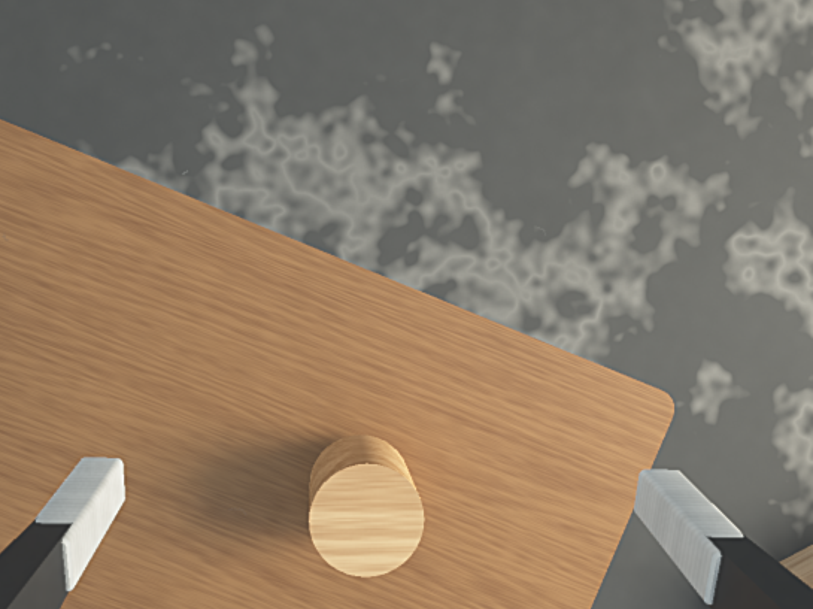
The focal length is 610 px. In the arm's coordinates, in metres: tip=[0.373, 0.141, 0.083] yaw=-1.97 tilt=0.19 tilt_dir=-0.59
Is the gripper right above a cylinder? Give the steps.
Cylinder: pixel (364, 506)
Going straight down, the gripper lands at: (347, 368)
Error right in the image: about 0.005 m
Error up in the image: about -0.041 m
Image right, in the arm's axes = (cos(yaw), sin(yaw)) = (cos(-1.97), sin(-1.97)) = (-0.389, -0.921)
Image up, in the arm's axes = (-sin(yaw), cos(yaw)) = (0.921, -0.389)
Move = error right * image right + error up * image up = 0.005 * (-0.389, -0.921) + (-0.041) * (0.921, -0.389) = (-0.040, 0.011) m
Target = tip + move = (0.373, 0.141) + (-0.040, 0.011) = (0.333, 0.152) m
Distance to move = sqrt((-0.040)^2 + 0.011^2) = 0.041 m
Lined up (within 0.02 m)? 0.041 >= 0.02, so no
